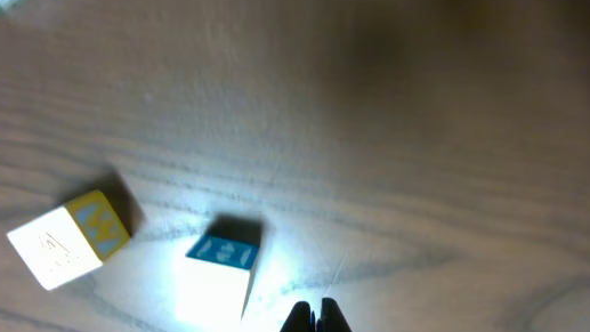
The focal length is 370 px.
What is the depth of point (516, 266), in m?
0.193
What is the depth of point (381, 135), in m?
0.178
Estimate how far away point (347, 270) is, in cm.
19.3
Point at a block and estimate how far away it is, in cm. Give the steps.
Position in the image: (67, 241)
Edge pixels: (54, 209), (86, 272)
Size in the image = √((86 - 54)² + (272 - 209)²) = 71 px
Actual size ≈ 3.0 cm
Distance from the camera = focal length × actual size / size in the image = 370 × 3.0 / 71 = 15.6 cm
